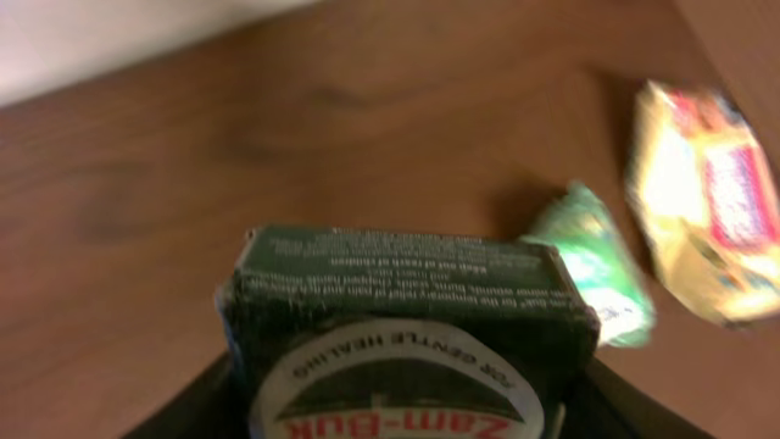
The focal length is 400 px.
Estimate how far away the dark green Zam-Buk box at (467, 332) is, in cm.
6.8
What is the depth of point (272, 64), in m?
0.29
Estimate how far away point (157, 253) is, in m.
0.25
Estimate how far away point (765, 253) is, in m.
0.33
